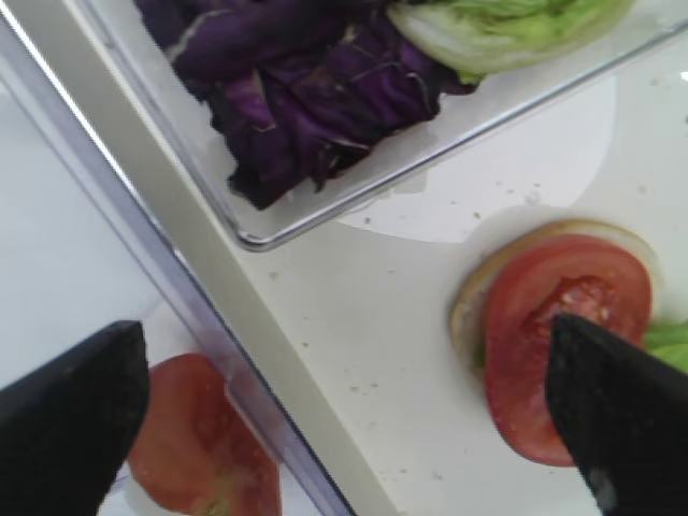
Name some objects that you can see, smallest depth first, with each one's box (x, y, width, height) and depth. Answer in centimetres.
green lettuce: [388, 0, 246, 74]; 17.4 cm
purple cabbage: [137, 0, 338, 209]; 18.0 cm
red tomato slice: [128, 354, 153, 162]; 18.2 cm
red tomato slice: [485, 234, 166, 231]; 19.5 cm
clear plastic tray: [73, 0, 615, 250]; 19.6 cm
clear plastic tray: [0, 18, 350, 498]; 20.8 cm
round bread slice: [449, 219, 214, 158]; 21.4 cm

